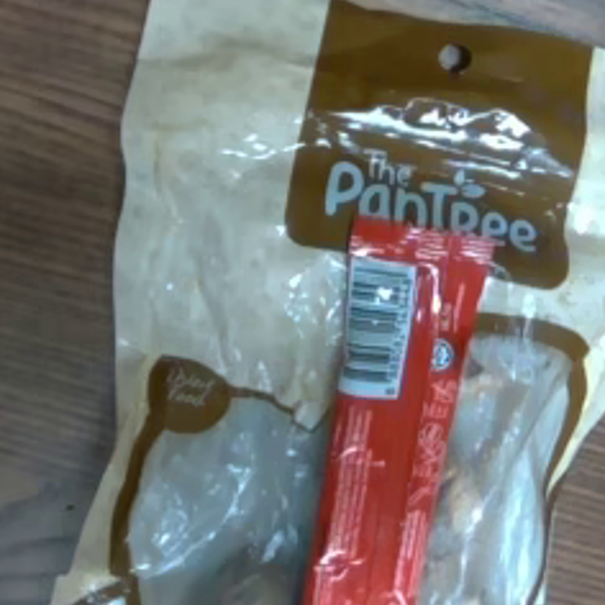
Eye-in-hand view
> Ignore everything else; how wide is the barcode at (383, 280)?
Around 14 millimetres
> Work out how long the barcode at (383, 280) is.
Around 32 millimetres
